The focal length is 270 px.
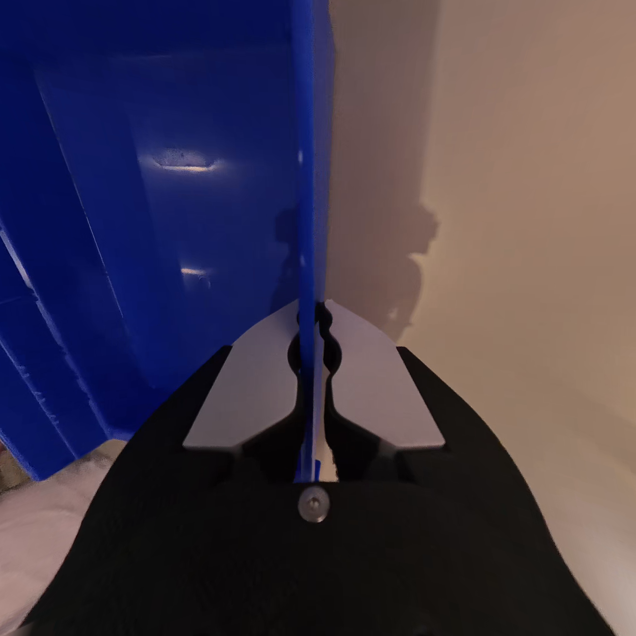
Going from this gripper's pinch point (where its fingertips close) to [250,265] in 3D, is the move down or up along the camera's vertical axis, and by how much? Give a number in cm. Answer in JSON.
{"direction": "up", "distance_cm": 3.1}

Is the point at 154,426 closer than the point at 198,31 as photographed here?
Yes

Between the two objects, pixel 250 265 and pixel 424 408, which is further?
pixel 250 265

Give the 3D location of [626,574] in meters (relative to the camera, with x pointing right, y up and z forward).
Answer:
(0.294, -0.245, 0.255)

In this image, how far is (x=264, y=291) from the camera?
7.76 inches

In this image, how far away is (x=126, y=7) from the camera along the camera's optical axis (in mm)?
119

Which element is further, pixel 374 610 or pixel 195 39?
pixel 195 39

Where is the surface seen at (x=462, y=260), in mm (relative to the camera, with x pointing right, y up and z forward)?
(88, 35, 162)

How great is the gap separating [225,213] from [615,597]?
521 mm

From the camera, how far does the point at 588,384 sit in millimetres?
179

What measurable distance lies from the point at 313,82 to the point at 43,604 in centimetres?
11.5

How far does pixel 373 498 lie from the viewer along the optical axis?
0.05 metres

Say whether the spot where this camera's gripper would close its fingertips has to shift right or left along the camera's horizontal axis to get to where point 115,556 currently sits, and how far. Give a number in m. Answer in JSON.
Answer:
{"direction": "left", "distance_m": 0.032}

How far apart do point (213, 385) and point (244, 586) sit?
1.94 inches

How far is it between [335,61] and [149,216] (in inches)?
5.89

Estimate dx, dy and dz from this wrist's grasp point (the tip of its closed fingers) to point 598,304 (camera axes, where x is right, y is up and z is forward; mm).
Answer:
(166, 2, 11)

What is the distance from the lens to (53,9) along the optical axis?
0.396ft

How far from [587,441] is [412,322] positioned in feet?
0.53

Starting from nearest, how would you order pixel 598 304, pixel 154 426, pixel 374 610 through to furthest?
pixel 374 610 < pixel 154 426 < pixel 598 304

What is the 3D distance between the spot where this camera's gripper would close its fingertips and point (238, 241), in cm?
8.0

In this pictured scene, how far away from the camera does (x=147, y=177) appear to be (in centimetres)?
17.6

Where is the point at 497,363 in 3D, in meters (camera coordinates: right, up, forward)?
(0.126, -0.032, 0.187)

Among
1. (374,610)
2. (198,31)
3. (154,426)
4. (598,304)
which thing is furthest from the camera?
(598,304)

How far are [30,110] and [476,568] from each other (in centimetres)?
28.5

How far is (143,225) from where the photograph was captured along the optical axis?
192 millimetres

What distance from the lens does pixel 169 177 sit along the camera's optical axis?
0.568 feet

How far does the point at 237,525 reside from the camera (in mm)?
47
